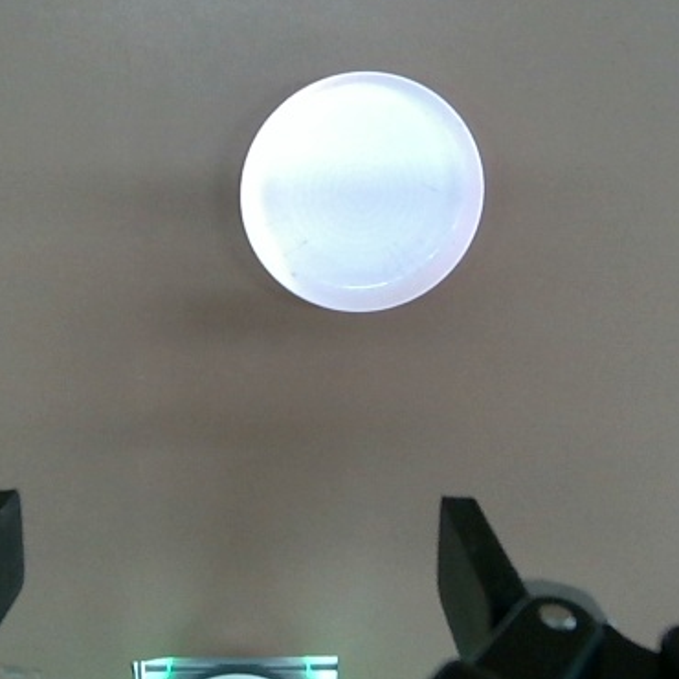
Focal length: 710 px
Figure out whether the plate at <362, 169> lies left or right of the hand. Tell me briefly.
Confirmed: right.

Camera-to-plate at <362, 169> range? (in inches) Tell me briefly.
21.5 in or so.

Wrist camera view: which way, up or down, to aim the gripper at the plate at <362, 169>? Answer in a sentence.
It has to go up to point at the plate at <362, 169>.

